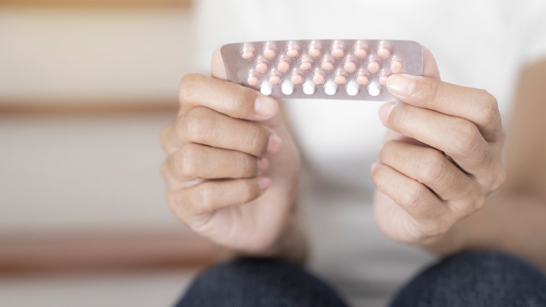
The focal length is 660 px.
Can you tell if the blister pack near x=321, y=67 is more than 65 centimeters away from the camera? Answer: no
Report the depth value at the surface at x=345, y=4. Report lengths in cm. Answer: 41.1
Find the real distance, not the image one, between the blister pack near x=321, y=67 and the surface at x=538, y=247. Report lengths in cm. Answer: 21.4
